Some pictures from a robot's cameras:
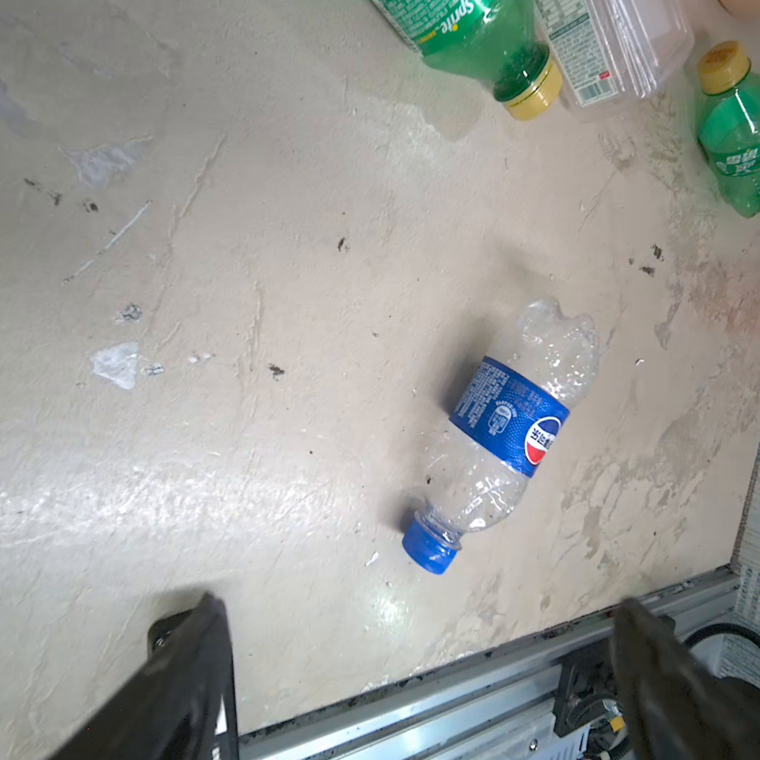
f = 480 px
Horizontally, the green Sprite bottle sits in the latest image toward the right.
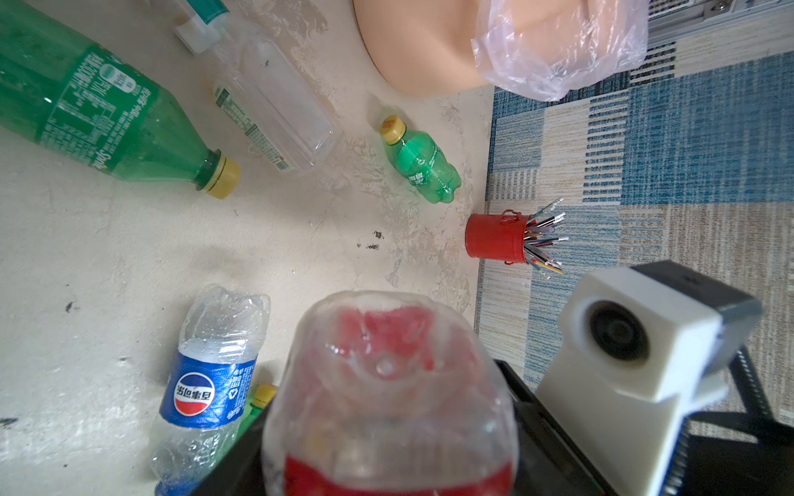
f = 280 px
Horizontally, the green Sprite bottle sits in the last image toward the left.
